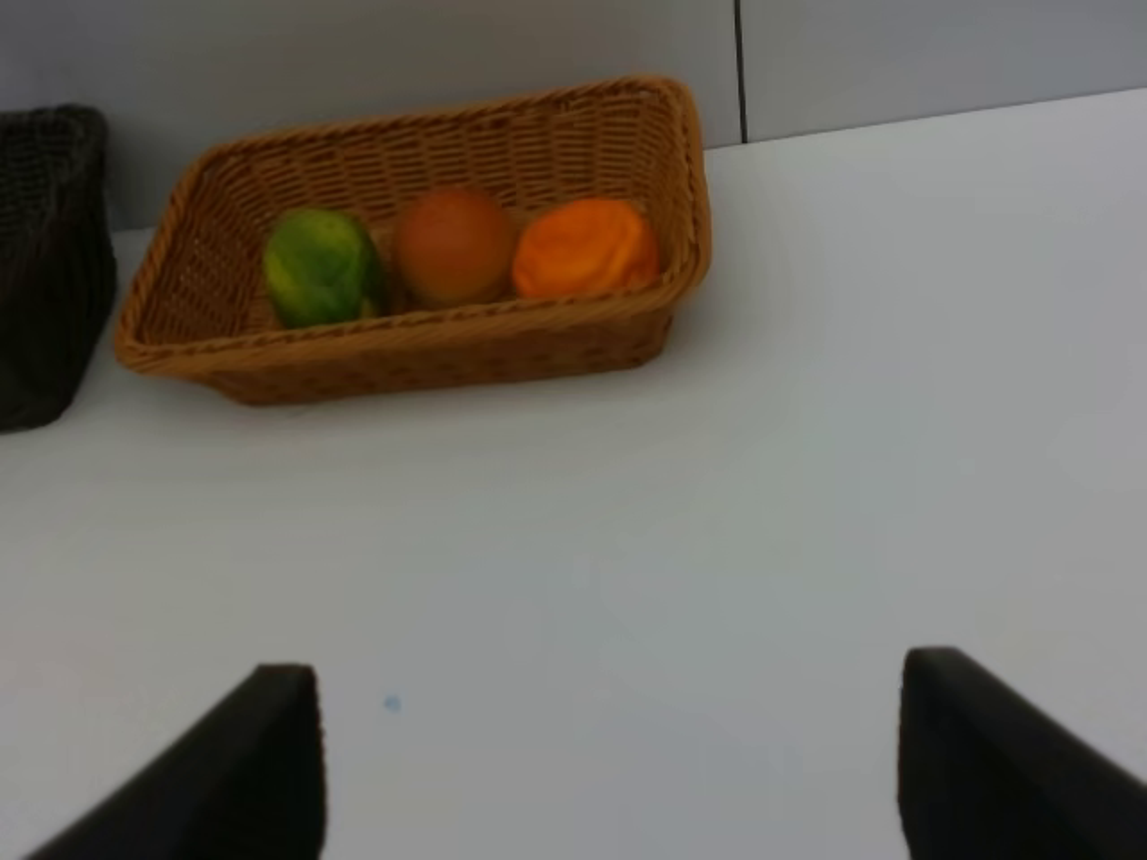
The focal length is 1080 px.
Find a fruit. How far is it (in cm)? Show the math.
Pixel: (592, 246)
Endpoints: (516, 253), (655, 239)
Size in the image = √((655 − 516)² + (253 − 239)²) = 140 px
True size ≈ 6.9 cm
Distance = focal length × true size ÷ size in the image = 1080 × 6.9 ÷ 140 = 53.2 cm
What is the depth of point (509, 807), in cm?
39.9
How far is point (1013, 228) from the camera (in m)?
0.574
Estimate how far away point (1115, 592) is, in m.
0.421
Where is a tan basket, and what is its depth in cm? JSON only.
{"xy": [615, 138], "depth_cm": 62.2}
